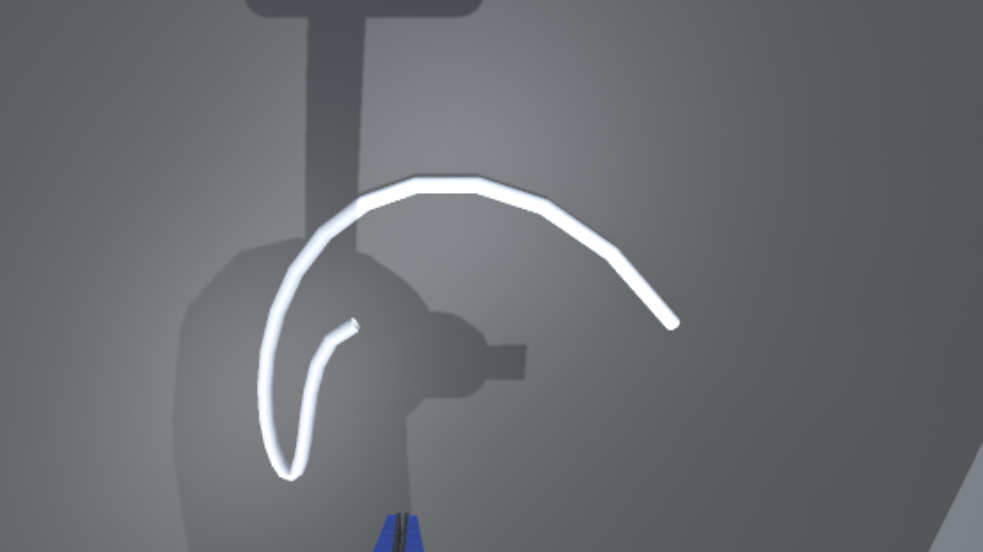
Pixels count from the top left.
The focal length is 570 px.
Should you shift left or right to be lined up with point (307, 437)?

left

Checking: how far is point (307, 437) from my camera right now? [cm] Roughly is fine.

22

